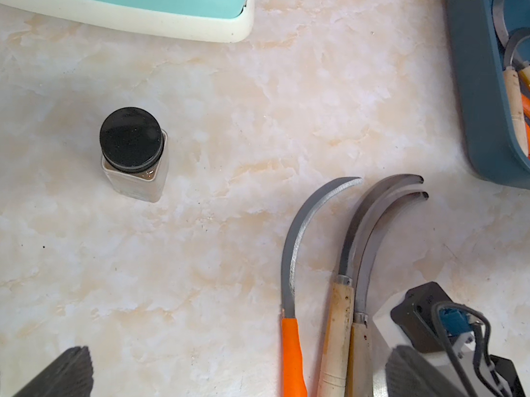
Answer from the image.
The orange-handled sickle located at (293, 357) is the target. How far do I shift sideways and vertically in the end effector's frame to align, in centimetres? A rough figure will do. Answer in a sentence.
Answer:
The sideways and vertical offset from the gripper's axis to the orange-handled sickle located at (293, 357) is 5 cm right and 18 cm down.
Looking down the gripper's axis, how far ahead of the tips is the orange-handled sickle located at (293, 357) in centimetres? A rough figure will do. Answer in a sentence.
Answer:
Ignoring sideways offset, the orange-handled sickle located at (293, 357) is ahead of the fingertips along the gripper's axis by 14 cm.
